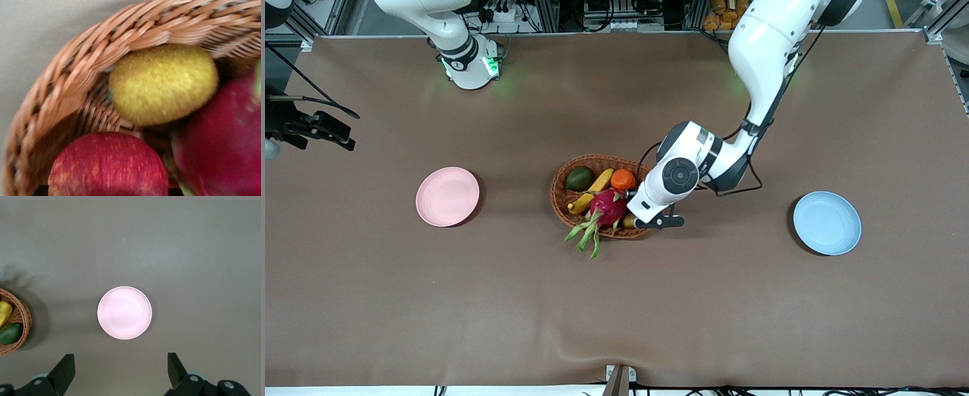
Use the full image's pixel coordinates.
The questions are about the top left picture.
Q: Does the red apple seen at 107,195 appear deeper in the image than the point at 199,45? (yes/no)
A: No.
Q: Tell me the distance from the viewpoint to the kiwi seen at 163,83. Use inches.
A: 5.9 inches.
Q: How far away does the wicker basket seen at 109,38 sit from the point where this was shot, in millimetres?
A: 141 millimetres.
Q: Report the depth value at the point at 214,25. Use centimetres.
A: 14.7 centimetres.
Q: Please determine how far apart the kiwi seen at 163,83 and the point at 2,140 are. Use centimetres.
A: 14.7 centimetres.
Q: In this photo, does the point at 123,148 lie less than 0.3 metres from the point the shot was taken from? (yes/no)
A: Yes.
